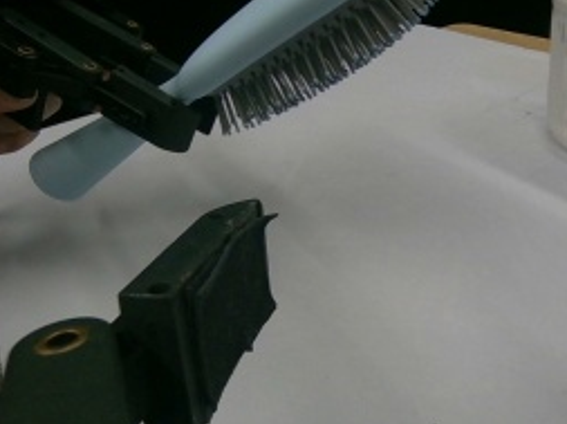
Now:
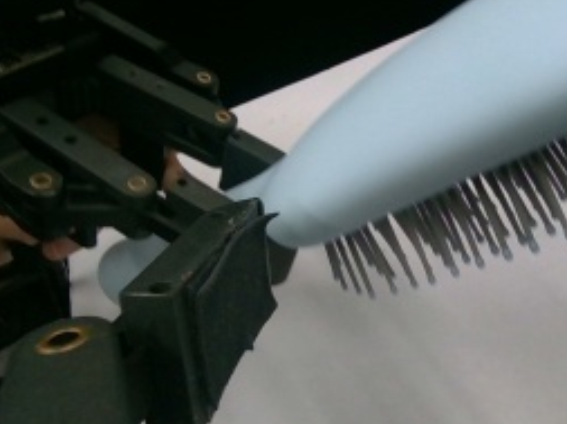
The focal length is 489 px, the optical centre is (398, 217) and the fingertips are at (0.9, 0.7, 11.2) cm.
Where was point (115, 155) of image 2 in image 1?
[73, 49]
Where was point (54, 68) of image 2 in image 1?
out of view
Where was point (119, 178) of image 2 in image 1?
[78, 60]
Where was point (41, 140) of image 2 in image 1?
[21, 31]
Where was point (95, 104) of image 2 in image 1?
[51, 26]
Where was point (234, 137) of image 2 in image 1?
[155, 58]
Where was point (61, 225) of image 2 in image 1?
[31, 85]
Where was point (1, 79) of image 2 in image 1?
out of view
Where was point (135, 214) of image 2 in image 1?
[85, 85]
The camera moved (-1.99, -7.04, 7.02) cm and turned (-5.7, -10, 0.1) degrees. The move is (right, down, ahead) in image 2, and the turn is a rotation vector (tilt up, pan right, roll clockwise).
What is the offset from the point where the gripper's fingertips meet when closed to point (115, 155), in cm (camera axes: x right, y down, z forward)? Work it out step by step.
Same point in image 1: (73, 49)
Lens distortion: small
Corrected for the turn = (73, 49) rotated by (5.7, 10, -0.1) degrees = (175, 12)
Parallax in y = 12 - 155 = -143 px
Pixels from centre = 12 - 217 = -205 px
Depth = (focal length * move down - pixels from centre * move ahead) / parallax = (489 * (-7.04) - (-205) * 7.02) / (-143) = (-3442.56 - (-1439.1)) / (-143) = -2003.46 / (-143) = 14.0 cm
Right of the camera = (x - centre x) * depth / focal length = (115 - 398) * 14.0 / 489 = -8.1 cm
Down from the camera = (y - centre y) * depth / focal length = (155 - 217) * 14.0 / 489 = -1.8 cm
From the fingertips = (right, down, depth) - fingertips = (-8.1, -1.8, 14.0) - (0.9, 0.7, 11.2) = (-9.0, -2.5, 2.8) cm
Between the fingers? no
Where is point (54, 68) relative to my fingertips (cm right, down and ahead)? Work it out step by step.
Same point in image 1: out of view, so can't triangulate
Depth by eye ≈ 15.0 cm
Right of the camera = (x - centre x) * depth / focal length = (54 - 398) * 15.0 / 489 = -10.6 cm
Down from the camera = (y - centre y) * depth / focal length = (68 - 217) * 15.0 / 489 = -4.6 cm
From the fingertips = (right, down, depth) - fingertips = (-10.6, -4.6, 15.0) - (0.9, 0.7, 11.2) = (-11.5, -5.3, 3.8) cm
Between the fingers? no
